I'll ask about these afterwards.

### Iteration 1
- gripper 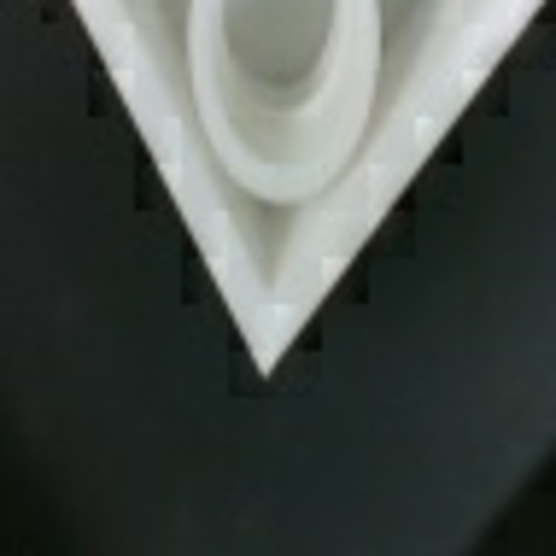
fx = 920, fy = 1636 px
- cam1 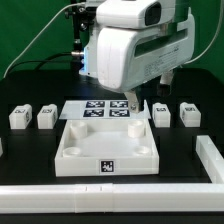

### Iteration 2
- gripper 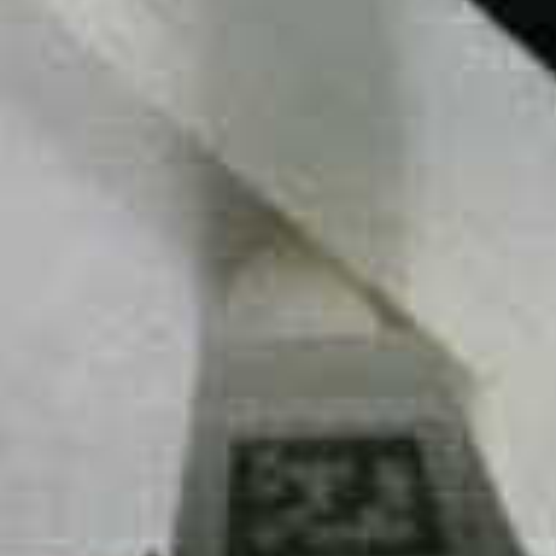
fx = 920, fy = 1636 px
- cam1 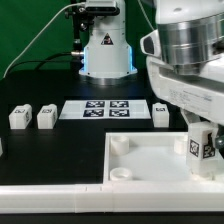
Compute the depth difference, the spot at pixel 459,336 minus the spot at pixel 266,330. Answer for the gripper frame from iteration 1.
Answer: 3.5 centimeters
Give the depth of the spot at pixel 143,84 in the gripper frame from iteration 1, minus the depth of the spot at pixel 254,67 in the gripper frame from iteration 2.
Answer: 2.8 centimeters
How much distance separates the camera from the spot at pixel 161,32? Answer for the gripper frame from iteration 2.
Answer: 12.6 centimeters
